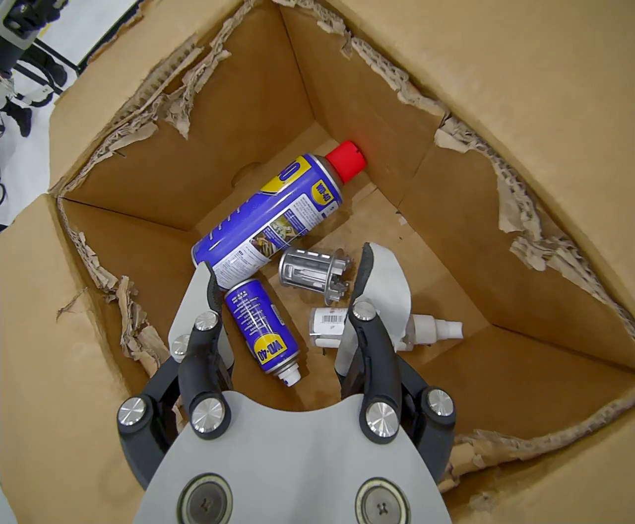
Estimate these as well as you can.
**Farther one, the box at 348,100 or the small spray can at 263,326? Tell me briefly.**
Looks like the small spray can.

**distance from camera to point 448,18 (millimeters)? Tell me briefly.**
Estimated at 95 mm.

**Compare the depth of point 529,73 and point 105,130. Which is farther? Answer in a sentence.**
That's point 105,130.

**How far does the camera sit from point 28,331 (millimeters)? Answer in a sentence.**
It's about 165 mm away.

**whether point 431,229 is farther from the viewer than point 352,254
Reply YES or NO.**
NO

**What is the distance between the camera and point 166,117 (millimeters)? Tell me briefly.**
Somewhere near 183 mm.

**how far is the box at 348,100 from point 28,331 in real life
[millimeters] Tell me briefly.**
About 288 mm, straight-line.

